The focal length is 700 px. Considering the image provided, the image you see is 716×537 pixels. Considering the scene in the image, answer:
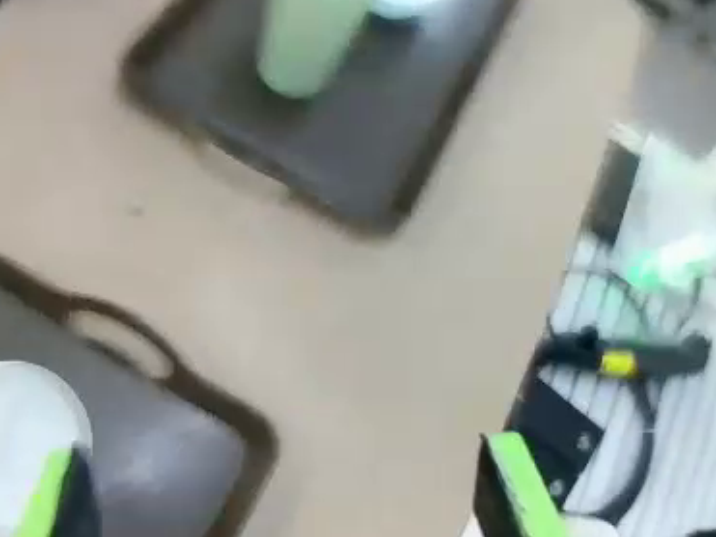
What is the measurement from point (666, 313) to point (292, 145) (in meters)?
0.540

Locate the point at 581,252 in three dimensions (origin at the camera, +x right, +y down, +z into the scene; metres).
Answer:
(0.276, -0.020, 0.834)

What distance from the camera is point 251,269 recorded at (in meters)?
0.558

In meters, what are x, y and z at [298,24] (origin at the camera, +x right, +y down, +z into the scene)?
(-0.044, -0.184, 0.505)

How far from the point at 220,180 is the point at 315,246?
0.318 feet

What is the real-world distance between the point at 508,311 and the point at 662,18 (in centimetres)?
207.4

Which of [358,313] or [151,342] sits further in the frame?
[358,313]

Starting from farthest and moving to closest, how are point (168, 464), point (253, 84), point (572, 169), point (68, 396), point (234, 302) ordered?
point (572, 169)
point (253, 84)
point (234, 302)
point (168, 464)
point (68, 396)

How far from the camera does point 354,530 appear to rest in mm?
512

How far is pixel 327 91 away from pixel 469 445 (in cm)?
33.7

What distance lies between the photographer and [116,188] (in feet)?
1.795

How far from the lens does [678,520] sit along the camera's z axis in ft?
2.492

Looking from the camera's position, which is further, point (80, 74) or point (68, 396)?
point (80, 74)

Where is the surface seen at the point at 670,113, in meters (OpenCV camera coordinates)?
(1.014, -0.499, 2.079)

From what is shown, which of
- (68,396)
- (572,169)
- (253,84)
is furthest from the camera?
(572,169)

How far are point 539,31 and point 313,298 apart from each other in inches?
16.46

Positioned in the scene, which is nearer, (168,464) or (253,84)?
(168,464)

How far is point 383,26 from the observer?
2.205 ft

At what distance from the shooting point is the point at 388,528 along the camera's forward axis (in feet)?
1.709

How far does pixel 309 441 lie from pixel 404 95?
1.090ft

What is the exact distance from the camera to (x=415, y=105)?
25.60 inches

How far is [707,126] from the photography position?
6.956 feet

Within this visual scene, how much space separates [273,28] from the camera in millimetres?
535
